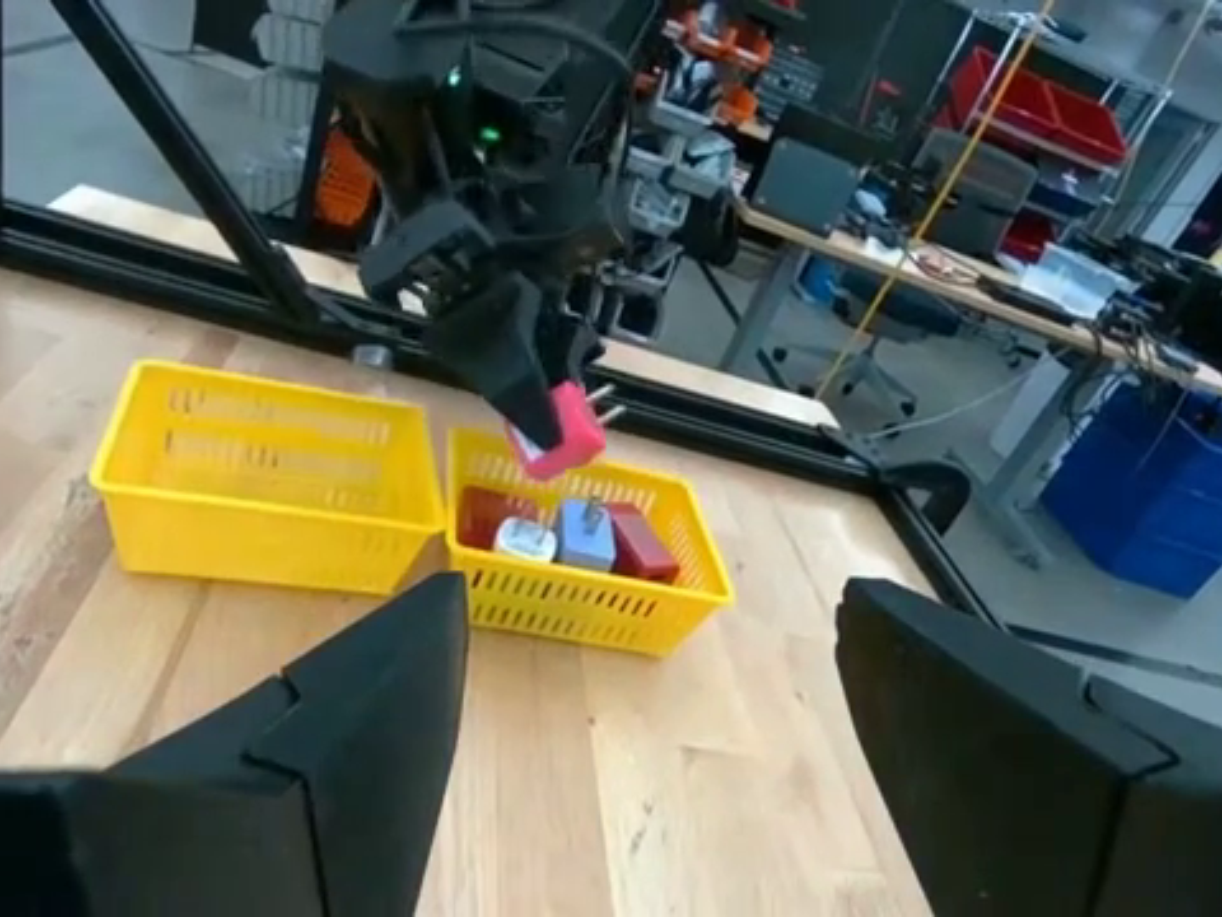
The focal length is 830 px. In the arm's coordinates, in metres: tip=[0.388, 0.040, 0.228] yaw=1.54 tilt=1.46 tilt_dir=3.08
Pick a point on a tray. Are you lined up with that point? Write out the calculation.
Tray: pixel (273, 480)
Going straight down, the gripper lands: below the picture
Error right in the picture ≈ -0.125 m
Error up in the picture ≈ 0.314 m
Picture right, in the arm's axes = (cos(yaw), sin(yaw)) = (cos(1.54), sin(1.54)) = (0.031, 1.000)
Picture up, in the arm's axes = (-sin(yaw), cos(yaw)) = (-1.000, 0.031)
Move = error right * picture right + error up * picture up = -0.125 * (0.031, 1.000) + 0.314 * (-1.000, 0.031) = (-0.318, -0.115) m
Target = tip + move = (0.388, 0.040) + (-0.318, -0.115) = (0.070, -0.075) m
Distance to move = sqrt((-0.318)^2 + (-0.115)^2) = 0.338 m
Lined up (within 0.02 m)? 0.338 >= 0.02, so no
